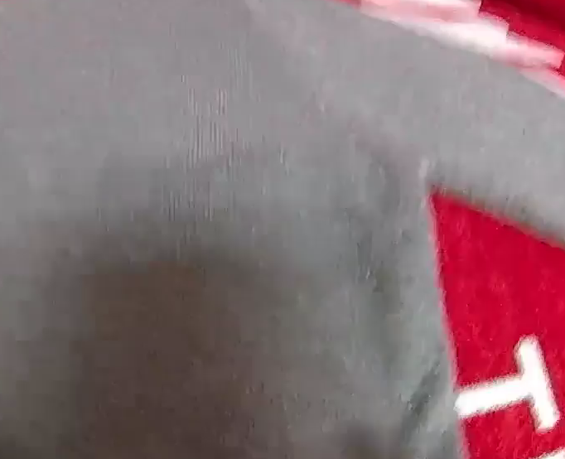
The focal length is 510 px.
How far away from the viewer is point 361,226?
0.176m

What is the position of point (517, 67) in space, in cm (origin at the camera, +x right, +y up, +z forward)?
(16.4, 11.5, 31.3)

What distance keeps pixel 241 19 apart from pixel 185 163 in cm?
12.8

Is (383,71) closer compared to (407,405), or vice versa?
(407,405)

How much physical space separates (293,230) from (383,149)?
6.1cm

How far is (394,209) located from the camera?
0.178 meters

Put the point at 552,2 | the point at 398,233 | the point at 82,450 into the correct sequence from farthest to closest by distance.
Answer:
the point at 552,2, the point at 398,233, the point at 82,450

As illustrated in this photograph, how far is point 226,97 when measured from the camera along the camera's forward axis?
0.220 meters

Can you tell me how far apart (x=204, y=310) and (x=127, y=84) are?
0.406ft

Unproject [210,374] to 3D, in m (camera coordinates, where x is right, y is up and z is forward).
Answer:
(-0.021, -0.042, 0.142)

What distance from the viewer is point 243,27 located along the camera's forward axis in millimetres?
264

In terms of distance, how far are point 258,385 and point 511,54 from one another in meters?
0.308

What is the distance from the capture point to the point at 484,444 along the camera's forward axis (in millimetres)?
146

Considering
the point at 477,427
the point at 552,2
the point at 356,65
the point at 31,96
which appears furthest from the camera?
the point at 552,2

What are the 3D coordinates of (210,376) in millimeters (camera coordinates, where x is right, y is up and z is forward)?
(-20, -42, 142)

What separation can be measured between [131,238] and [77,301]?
0.094ft

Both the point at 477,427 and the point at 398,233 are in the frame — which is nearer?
the point at 477,427

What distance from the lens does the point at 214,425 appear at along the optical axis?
134 mm

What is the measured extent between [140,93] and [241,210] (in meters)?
0.084

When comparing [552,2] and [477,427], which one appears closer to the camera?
[477,427]

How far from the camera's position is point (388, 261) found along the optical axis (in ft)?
0.552

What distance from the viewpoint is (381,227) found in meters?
0.175

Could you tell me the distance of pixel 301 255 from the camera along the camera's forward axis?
169mm
